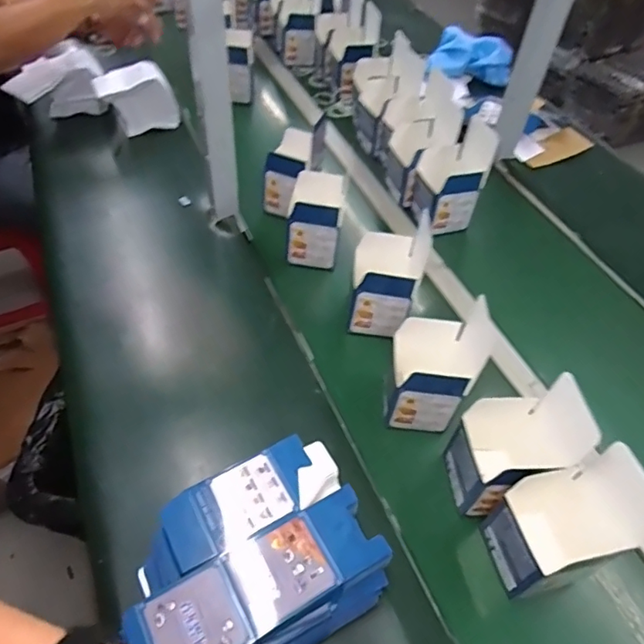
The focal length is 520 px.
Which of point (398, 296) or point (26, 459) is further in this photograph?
point (26, 459)

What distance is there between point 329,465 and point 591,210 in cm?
69.4

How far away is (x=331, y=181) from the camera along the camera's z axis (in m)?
0.809

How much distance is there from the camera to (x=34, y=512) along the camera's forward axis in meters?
0.797

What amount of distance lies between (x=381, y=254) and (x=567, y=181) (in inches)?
19.43

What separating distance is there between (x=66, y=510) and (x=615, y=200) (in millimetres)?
1045

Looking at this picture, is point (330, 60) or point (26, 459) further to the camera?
point (330, 60)

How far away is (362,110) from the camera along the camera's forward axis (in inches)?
40.78

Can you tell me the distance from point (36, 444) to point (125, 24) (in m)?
0.811

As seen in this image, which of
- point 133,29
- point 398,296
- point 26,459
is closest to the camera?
point 398,296

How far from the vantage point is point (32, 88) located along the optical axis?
96.1cm

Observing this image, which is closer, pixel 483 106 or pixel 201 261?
pixel 201 261

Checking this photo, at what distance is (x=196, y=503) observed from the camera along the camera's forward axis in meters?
0.534

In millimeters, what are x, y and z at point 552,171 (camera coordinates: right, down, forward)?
(440, -286, 999)

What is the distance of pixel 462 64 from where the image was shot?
1.151 metres

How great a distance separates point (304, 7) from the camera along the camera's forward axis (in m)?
1.190

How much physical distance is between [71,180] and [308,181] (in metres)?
0.451

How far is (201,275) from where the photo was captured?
0.845 metres

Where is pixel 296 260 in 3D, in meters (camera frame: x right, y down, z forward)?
(-0.039, -0.097, 0.824)

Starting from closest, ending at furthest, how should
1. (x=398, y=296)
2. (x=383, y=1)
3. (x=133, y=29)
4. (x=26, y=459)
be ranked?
1. (x=398, y=296)
2. (x=26, y=459)
3. (x=133, y=29)
4. (x=383, y=1)

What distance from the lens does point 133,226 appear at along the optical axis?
0.896 metres

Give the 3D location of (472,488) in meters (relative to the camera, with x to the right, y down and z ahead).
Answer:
(0.166, 0.183, 0.575)

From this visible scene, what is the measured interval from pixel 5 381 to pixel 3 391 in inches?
1.12
